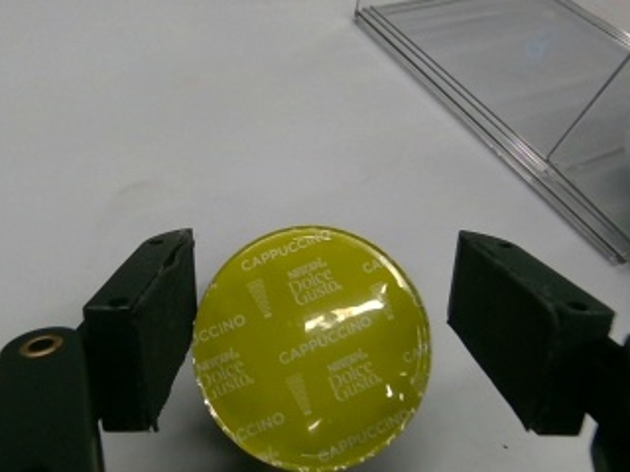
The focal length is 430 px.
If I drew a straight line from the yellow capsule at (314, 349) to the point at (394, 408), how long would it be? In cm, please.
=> About 3.4 cm, straight-line.
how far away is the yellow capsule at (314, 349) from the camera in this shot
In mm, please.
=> The camera is 93 mm from the yellow capsule at (314, 349).
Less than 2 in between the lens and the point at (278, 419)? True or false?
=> false
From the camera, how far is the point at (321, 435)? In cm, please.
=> 10.8 cm or so.
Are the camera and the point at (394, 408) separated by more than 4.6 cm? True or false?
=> true
